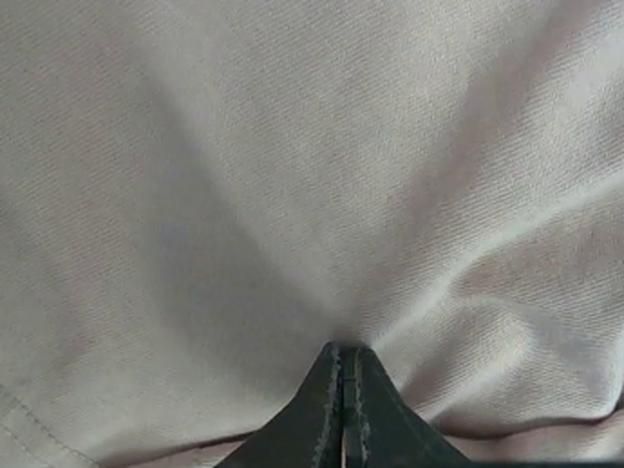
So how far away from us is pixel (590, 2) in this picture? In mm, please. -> 114 mm
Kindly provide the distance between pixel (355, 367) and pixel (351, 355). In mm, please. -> 9 mm
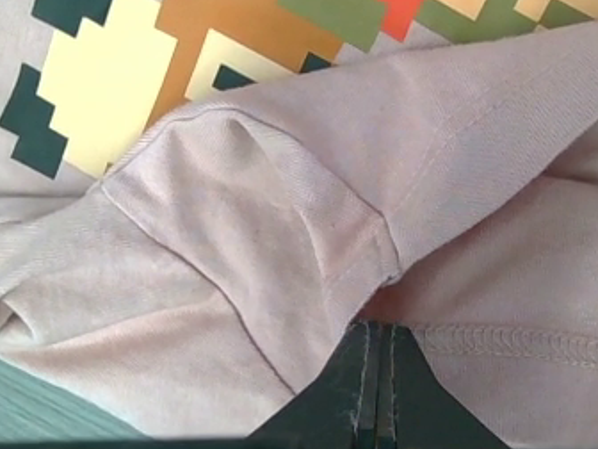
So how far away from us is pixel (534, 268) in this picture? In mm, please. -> 158 mm
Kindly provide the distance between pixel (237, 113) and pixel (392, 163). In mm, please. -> 40 mm
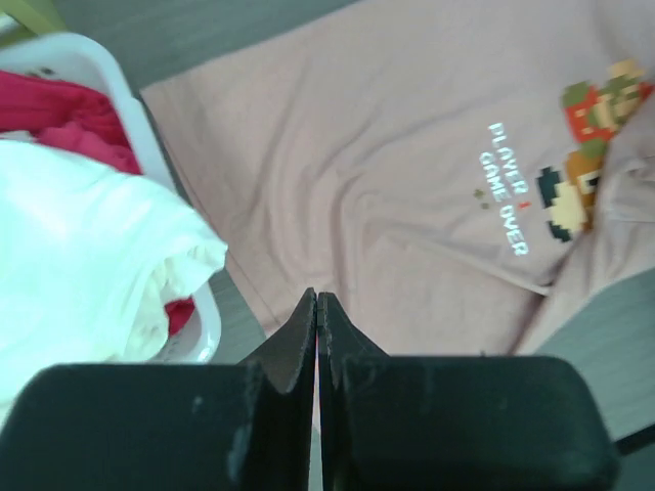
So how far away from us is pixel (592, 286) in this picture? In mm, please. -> 401 mm
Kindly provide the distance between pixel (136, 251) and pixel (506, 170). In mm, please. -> 354 mm
